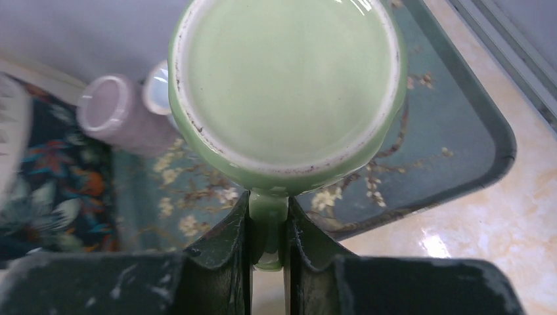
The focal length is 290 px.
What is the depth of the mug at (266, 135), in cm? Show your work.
Real size ≈ 6.8 cm
Endpoints: (182, 135), (385, 135)
Size in the image = 385 - 182 = 203 px
Depth = focal length × real size / size in the image = 290 × 6.8 / 203 = 9.7 cm
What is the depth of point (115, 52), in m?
0.411
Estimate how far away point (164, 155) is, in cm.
38.9
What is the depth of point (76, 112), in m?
0.360
